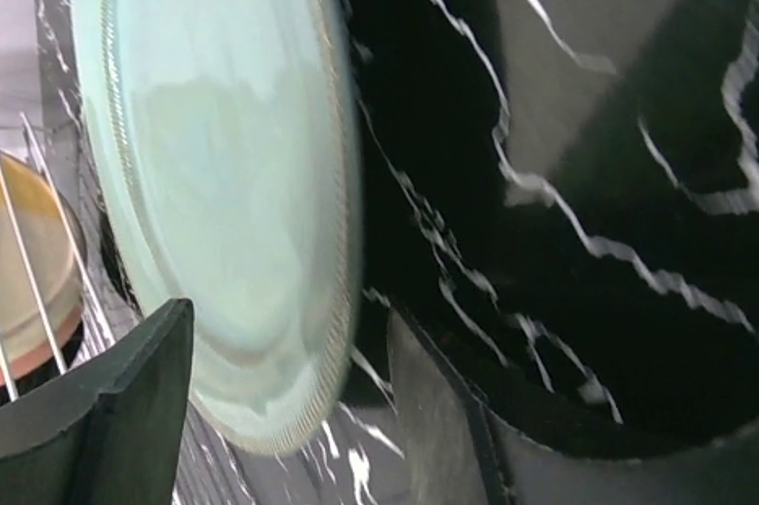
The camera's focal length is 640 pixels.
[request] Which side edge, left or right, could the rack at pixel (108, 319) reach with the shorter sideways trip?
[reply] left
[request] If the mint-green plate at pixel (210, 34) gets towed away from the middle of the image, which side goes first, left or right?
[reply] left
